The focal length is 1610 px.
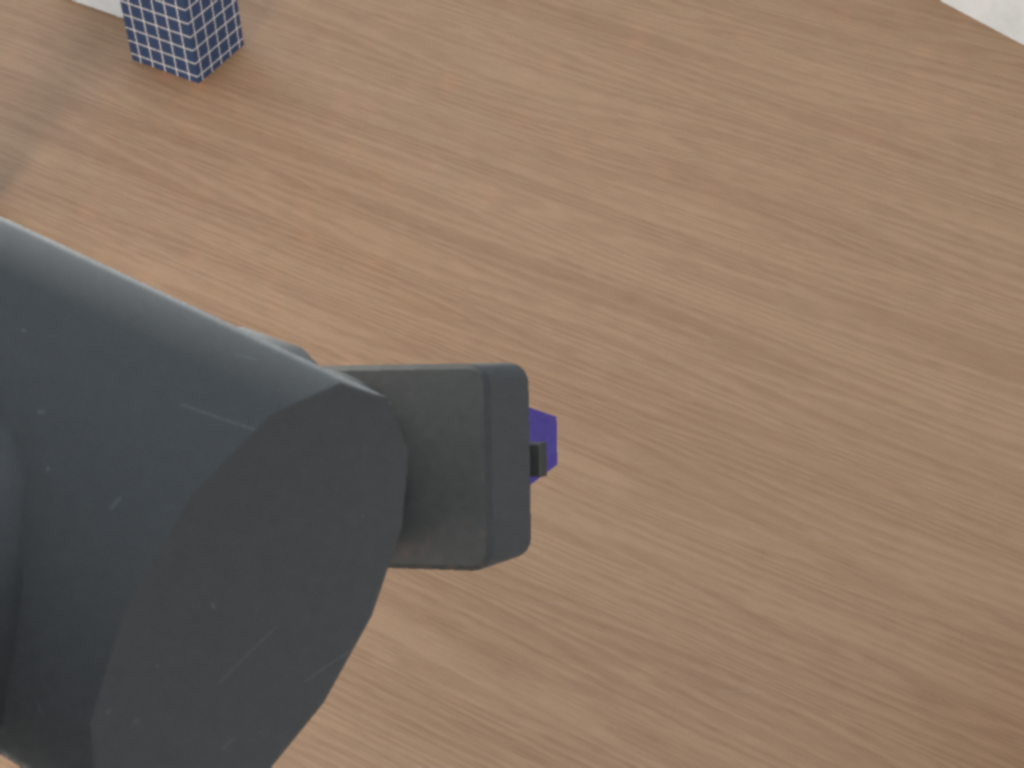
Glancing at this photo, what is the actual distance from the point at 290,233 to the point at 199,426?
1938 mm

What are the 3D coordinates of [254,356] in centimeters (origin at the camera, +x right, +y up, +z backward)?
(-5.1, 0.5, -31.7)

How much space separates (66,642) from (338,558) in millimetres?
74

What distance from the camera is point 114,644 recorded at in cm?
28.0

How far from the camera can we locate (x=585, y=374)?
2016 millimetres

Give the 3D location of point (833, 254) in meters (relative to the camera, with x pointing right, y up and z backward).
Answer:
(0.432, 0.174, -2.166)

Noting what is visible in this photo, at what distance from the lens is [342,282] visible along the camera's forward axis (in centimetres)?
213.6

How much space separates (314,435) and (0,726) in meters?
0.080

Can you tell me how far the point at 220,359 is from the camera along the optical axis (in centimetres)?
31.2

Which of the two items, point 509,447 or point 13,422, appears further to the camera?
point 509,447

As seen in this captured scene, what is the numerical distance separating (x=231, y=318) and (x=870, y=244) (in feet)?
2.820

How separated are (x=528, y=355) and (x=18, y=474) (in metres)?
1.752

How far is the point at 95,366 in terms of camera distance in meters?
0.305

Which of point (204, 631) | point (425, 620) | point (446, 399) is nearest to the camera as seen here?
point (204, 631)

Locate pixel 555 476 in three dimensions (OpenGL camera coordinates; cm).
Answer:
(5.1, -10.9, -190.2)

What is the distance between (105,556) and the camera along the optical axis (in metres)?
0.283

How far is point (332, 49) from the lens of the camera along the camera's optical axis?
2.503m

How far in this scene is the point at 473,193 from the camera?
2260mm

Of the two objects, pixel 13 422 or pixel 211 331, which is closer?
pixel 13 422

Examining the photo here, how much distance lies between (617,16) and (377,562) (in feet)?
7.513

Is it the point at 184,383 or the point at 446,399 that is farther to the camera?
the point at 446,399

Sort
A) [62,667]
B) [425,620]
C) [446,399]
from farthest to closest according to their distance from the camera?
1. [425,620]
2. [446,399]
3. [62,667]

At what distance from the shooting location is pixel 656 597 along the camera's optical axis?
1780 millimetres
